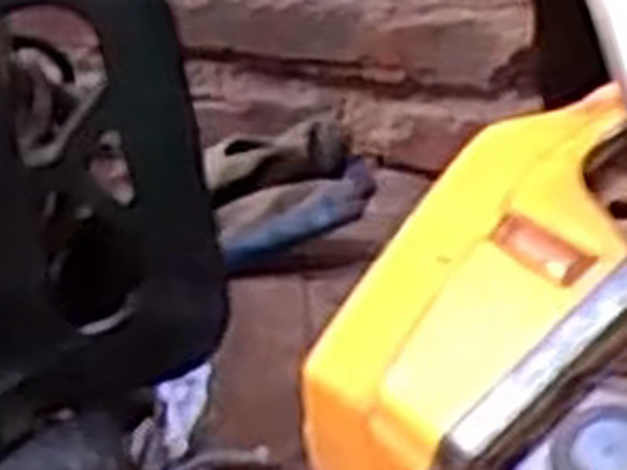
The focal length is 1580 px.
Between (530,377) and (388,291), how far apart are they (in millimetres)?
55

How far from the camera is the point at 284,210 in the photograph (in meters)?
0.706

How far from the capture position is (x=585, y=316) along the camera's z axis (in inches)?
14.85

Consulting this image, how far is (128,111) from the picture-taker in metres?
0.526

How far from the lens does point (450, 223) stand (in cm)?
42.0

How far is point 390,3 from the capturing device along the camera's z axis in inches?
38.26

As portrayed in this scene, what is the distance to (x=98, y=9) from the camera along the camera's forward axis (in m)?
0.511

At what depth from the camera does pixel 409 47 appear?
3.222 feet

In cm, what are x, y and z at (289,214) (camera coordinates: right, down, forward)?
(-1.1, -0.9, 70.6)

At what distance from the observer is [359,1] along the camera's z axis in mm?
972

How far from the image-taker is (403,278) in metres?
0.415

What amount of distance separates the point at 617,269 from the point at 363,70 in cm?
61.9

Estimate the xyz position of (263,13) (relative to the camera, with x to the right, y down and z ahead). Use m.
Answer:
(-0.031, -0.137, 0.974)

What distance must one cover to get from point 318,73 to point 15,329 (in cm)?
49.1

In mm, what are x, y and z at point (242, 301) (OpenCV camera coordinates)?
(-29, 28, 673)
